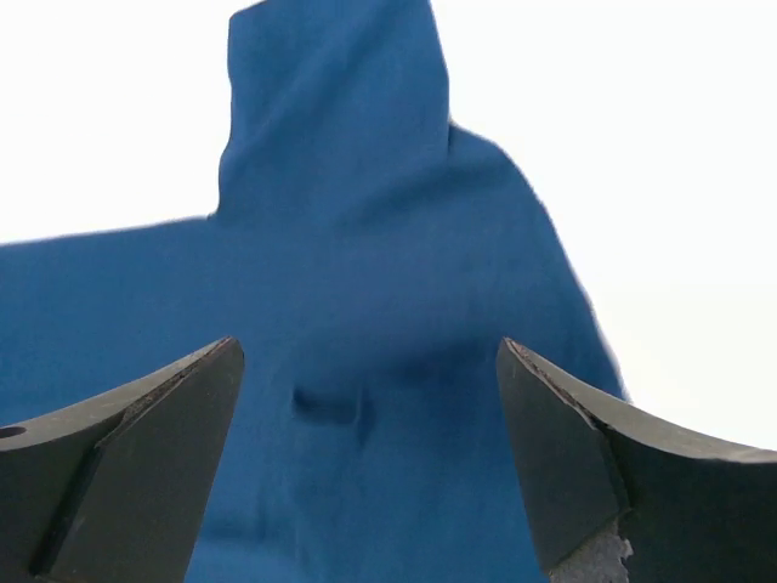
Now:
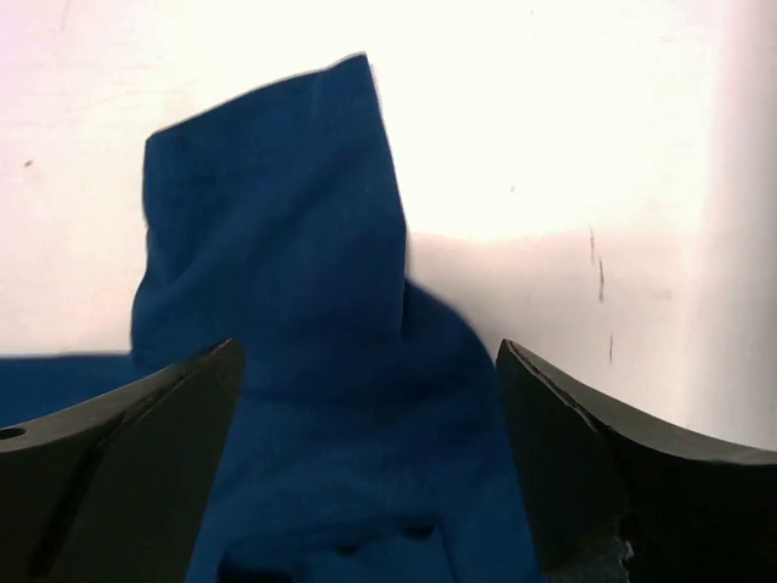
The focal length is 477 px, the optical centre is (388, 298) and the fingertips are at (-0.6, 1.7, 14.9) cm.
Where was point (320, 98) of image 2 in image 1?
out of view
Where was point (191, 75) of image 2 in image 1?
out of view
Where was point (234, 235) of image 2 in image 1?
[302, 87]
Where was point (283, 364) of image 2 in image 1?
[342, 203]
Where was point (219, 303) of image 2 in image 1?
[289, 150]
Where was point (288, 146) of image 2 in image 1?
[344, 8]
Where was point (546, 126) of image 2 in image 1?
out of view
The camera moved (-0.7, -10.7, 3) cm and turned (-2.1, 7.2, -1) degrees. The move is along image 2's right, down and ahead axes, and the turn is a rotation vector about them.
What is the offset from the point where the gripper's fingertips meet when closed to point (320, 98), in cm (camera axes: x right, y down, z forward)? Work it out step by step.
Match in image 1: out of view, so can't triangulate
Depth ≈ 23.6 cm
Right of the camera = (x - centre x) × depth / focal length = (320 - 388) × 23.6 / 477 = -3.4 cm
Down from the camera = (y - centre y) × depth / focal length = (98 - 298) × 23.6 / 477 = -9.9 cm
From the fingertips = (right, down, depth) - fingertips = (-3.4, -9.9, 23.6) - (-0.6, 1.7, 14.9) = (-2.8, -11.6, 8.7) cm
Would the fingertips close on that exact spot? no
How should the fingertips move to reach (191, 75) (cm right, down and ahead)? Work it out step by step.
Match in image 1: out of view, so can't triangulate
Depth ≈ 24.1 cm
Right of the camera ≈ -10.1 cm
Down from the camera ≈ -11.4 cm
From the fingertips = (right, down, depth) - fingertips = (-10.1, -11.4, 24.1) - (-0.6, 1.7, 14.9) = (-9.5, -13.1, 9.2) cm
Would the fingertips close on that exact spot? no
